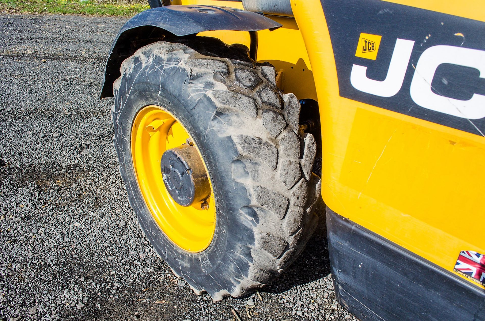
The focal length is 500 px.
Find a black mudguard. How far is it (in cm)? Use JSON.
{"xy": [176, 27], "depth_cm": 198.8}
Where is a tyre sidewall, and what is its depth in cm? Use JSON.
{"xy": [220, 174], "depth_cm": 191.8}
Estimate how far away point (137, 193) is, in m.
2.576
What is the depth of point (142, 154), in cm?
251.9
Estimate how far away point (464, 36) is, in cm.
148.3
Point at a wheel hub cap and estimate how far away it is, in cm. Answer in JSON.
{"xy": [185, 175], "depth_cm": 215.9}
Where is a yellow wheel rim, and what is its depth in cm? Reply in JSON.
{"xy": [153, 187], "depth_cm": 259.6}
